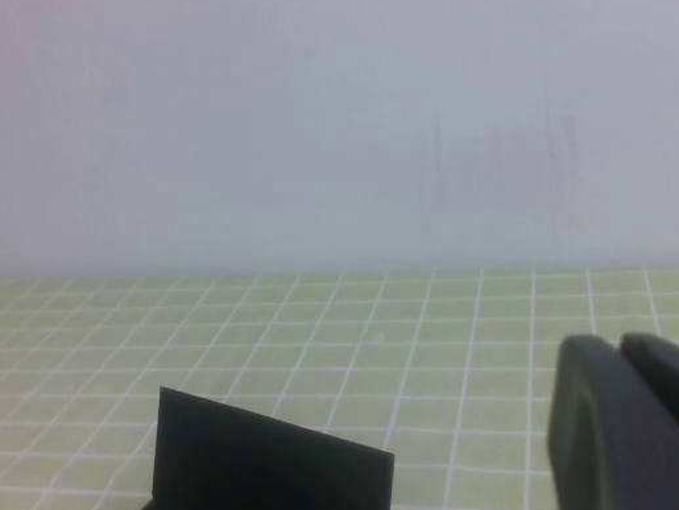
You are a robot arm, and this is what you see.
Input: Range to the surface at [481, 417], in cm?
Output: 56.1 centimeters
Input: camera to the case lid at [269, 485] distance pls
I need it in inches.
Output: 17.0 inches
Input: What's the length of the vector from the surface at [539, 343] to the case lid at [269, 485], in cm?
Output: 28.4 centimeters
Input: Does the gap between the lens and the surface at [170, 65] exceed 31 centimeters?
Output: yes
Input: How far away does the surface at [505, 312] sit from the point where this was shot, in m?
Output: 0.685 meters
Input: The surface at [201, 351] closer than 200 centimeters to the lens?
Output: yes
